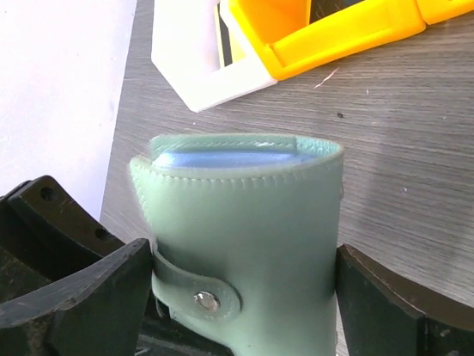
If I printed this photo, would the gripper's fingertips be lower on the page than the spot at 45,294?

No.

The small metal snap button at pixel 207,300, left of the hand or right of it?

That's left.

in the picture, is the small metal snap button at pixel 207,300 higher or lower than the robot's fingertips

In the picture, the small metal snap button at pixel 207,300 appears lower than the robot's fingertips.

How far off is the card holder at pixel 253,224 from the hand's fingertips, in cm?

Roughly 3 cm.

